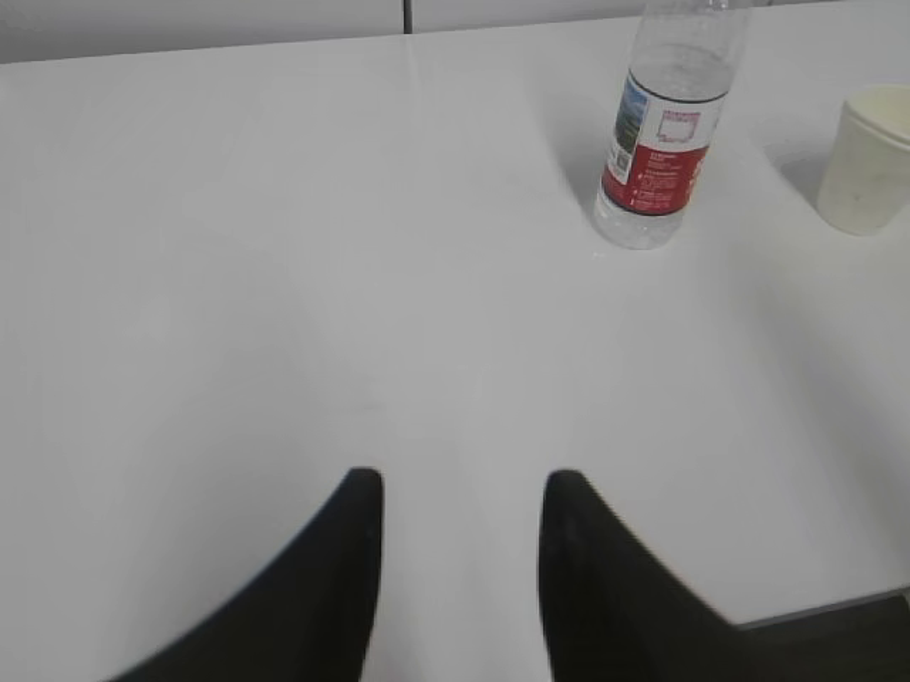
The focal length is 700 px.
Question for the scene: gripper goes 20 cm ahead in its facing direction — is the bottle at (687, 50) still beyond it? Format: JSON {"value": true}
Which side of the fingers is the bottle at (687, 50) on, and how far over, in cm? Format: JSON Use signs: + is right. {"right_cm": 12.3}
